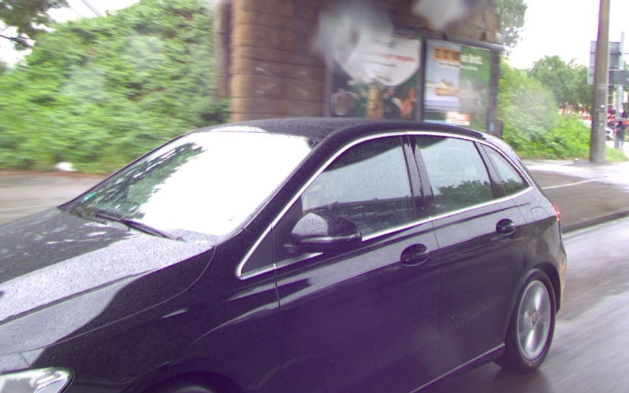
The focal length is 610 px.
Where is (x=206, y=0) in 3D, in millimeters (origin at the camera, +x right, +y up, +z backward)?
(-3783, 6551, -20498)

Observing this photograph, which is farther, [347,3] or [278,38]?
[347,3]

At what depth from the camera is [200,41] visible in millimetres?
18964

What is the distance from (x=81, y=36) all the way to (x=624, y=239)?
16.6 m

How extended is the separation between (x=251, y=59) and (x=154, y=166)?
9.32 m

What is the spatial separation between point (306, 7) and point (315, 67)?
1342 millimetres

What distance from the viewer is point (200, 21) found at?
19.7 metres

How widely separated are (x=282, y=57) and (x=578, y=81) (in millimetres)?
67900

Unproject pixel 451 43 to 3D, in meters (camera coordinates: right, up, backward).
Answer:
(3.93, 4.26, -17.78)

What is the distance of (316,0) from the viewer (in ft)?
45.2

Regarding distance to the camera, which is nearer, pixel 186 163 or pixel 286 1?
pixel 186 163

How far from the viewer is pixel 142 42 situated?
17681mm

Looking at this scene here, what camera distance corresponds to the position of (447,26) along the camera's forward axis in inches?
699

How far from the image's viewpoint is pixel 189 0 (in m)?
22.0

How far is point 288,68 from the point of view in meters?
13.4

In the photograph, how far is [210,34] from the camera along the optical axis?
686 inches

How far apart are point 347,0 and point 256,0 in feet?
9.81

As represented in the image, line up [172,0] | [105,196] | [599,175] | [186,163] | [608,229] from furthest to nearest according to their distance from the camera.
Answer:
1. [172,0]
2. [599,175]
3. [608,229]
4. [186,163]
5. [105,196]

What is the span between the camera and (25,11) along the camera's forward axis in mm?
27413

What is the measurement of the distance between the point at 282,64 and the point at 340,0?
2.47 meters

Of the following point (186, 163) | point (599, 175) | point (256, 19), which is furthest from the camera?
point (599, 175)

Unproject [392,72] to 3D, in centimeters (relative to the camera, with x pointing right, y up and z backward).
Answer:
(201, 311, -1591)

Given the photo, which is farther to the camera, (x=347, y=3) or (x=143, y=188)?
(x=347, y=3)
